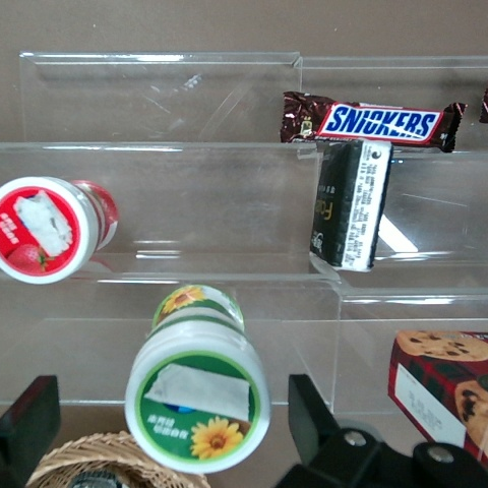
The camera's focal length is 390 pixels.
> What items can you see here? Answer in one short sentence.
There is a Snickers bar, a black box with a white label, a red-lidded container, a green-lidded container, a red plaid cookie box and a woven basket.
> Nearest to the fingers out of the red gum at (43, 230) and the green gum at (197, 400)?
the green gum
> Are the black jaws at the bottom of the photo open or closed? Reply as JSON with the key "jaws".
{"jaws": "open"}
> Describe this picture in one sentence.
A black gripper is in front of a clear tiered display stand holding a few snacks and small packaged items, with part of a woven basket below.
